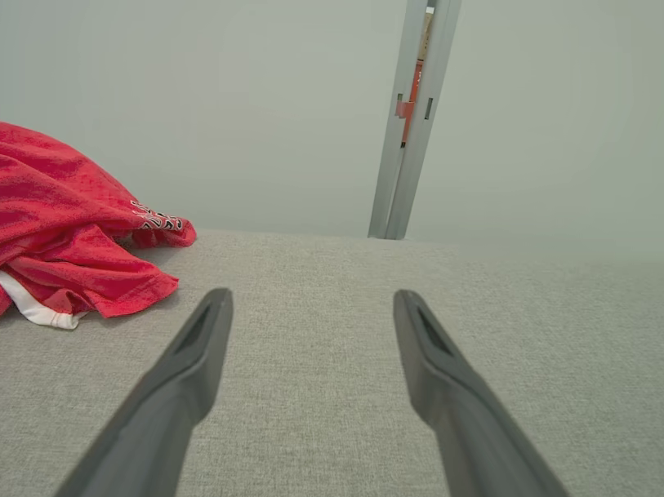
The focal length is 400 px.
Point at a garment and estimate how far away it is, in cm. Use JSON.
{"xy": [15, 212], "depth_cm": 26.8}
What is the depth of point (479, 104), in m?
0.68
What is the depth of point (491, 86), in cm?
66.1
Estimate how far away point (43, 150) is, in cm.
30.4
